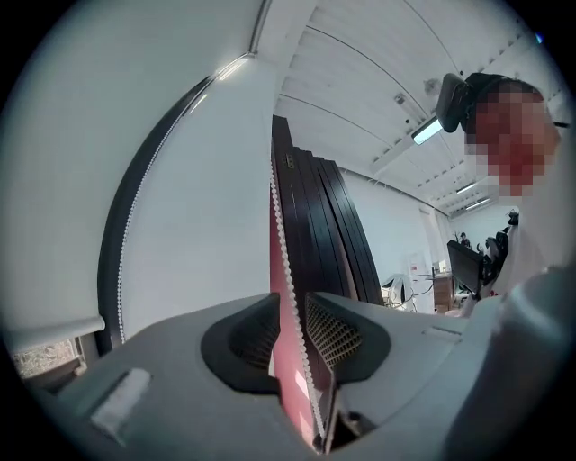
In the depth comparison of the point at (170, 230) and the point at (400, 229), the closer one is the point at (170, 230).
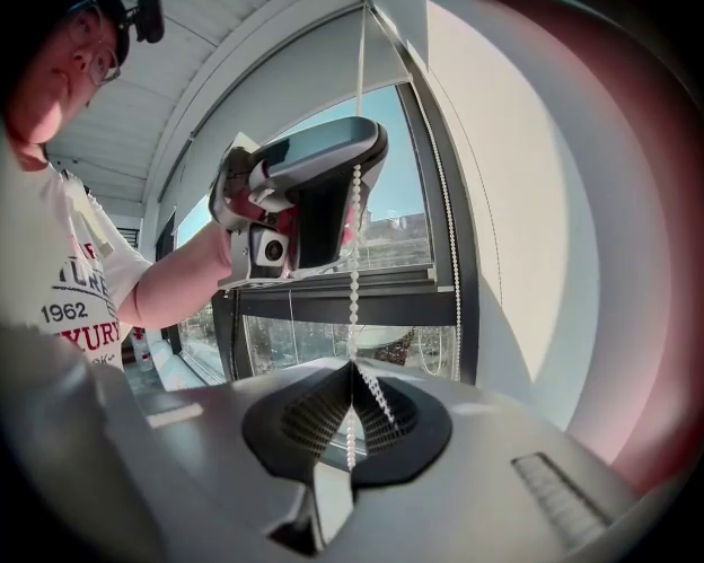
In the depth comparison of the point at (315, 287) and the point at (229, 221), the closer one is the point at (229, 221).
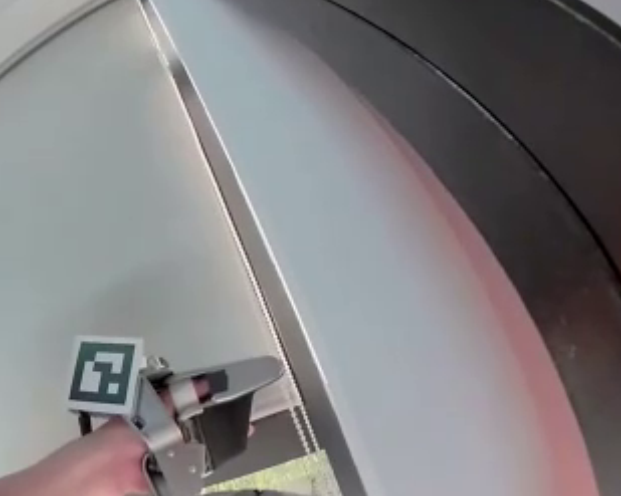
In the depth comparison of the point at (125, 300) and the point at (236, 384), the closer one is the point at (236, 384).
